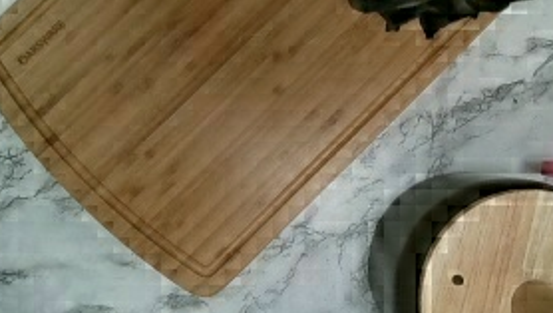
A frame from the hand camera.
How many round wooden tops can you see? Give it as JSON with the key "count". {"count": 1}
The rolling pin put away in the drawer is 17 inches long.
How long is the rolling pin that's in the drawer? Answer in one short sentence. The rolling pin is 17 inches long.
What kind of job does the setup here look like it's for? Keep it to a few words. Probably kitchen or food prep
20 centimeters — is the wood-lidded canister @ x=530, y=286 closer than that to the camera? nope
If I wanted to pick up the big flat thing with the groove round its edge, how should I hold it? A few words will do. Grip it by its edges
